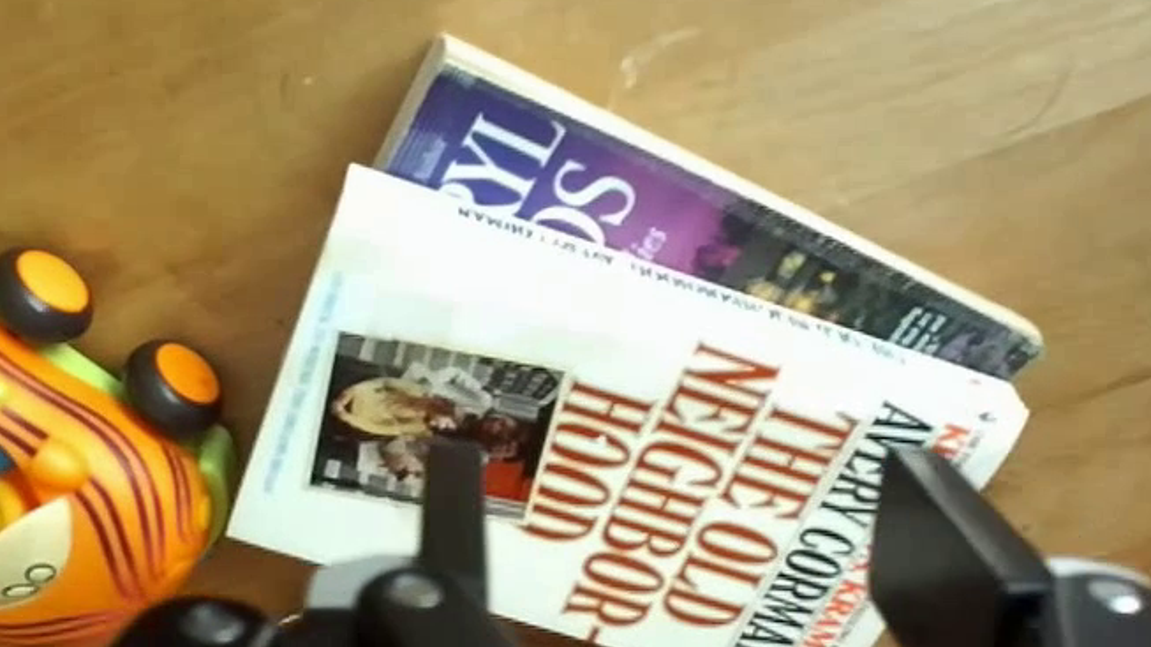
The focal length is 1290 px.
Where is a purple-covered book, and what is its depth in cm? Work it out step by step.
Location: (504, 141)
Endpoints: (409, 99), (1011, 377)
Size in pixels = √((1011 - 409)² + (377 - 99)²) = 663 px
True size ≈ 16.9 cm
Distance = focal length × true size / size in pixels = 1290 × 16.9 / 663 = 32.9 cm
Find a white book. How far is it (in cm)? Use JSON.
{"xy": [684, 415], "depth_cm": 32.3}
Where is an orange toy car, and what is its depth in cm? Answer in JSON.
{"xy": [43, 468], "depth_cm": 31.9}
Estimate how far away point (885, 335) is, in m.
0.33
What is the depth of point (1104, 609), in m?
0.12
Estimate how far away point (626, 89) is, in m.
0.33
